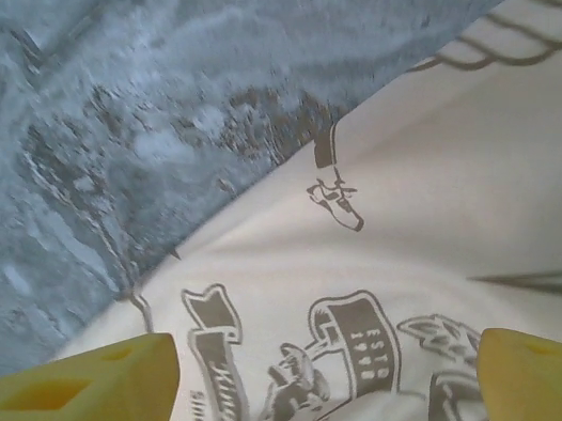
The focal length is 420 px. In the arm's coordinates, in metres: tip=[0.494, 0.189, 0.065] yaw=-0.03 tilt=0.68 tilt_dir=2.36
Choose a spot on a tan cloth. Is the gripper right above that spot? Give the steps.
Tan cloth: pixel (487, 193)
Going straight down, the gripper lands at: (398, 306)
Offset right in the picture ≈ 0.027 m
Offset up in the picture ≈ 0.035 m
Picture right, in the arm's axes = (cos(yaw), sin(yaw)) = (cos(-0.03), sin(-0.03)) = (1.000, -0.030)
Picture up, in the arm's axes = (-sin(yaw), cos(yaw)) = (0.030, 1.000)
Move = offset right × picture right + offset up × picture up = 0.027 × (1.000, -0.030) + 0.035 × (0.030, 1.000) = (0.028, 0.034) m
New position = tip + move = (0.494, 0.189) + (0.028, 0.034) = (0.522, 0.223) m
Length of the move = √(0.028² + 0.034²) = 0.044 m
Lined up (within 0.02 m)? 0.044 ≥ 0.02, so no
